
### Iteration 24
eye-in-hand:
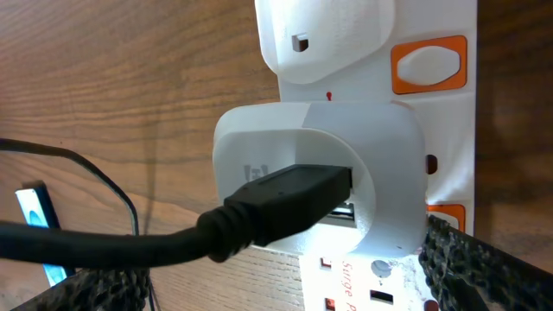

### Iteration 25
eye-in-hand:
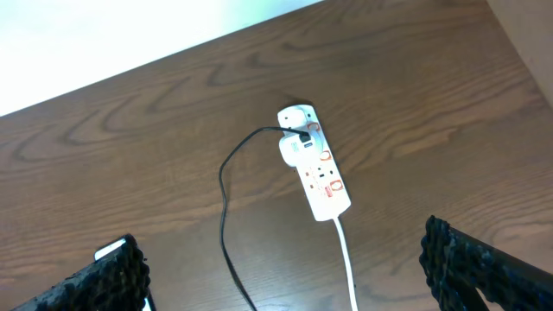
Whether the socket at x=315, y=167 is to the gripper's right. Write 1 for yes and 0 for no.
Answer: 1
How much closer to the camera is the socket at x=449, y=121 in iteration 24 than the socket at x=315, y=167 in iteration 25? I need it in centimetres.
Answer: 39.2
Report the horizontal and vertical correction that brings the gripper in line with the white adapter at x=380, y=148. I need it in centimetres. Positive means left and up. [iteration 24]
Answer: -2.5, +4.5
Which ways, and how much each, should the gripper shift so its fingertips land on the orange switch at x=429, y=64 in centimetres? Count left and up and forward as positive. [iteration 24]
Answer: -4.7, +6.1, +1.6
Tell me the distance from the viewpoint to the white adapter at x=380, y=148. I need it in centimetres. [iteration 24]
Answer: 6.7
